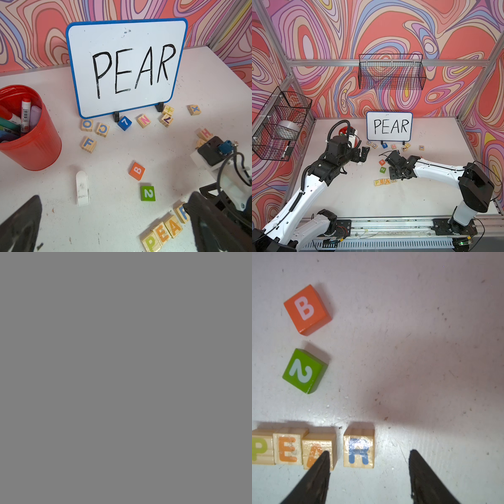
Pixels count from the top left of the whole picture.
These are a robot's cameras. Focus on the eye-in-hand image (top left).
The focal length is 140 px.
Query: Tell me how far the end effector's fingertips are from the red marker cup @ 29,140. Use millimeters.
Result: Something like 179 mm.
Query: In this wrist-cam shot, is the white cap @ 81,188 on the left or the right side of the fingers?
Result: Pretty sure it's left.
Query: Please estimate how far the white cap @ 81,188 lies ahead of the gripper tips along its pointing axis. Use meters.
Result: 0.141 m.
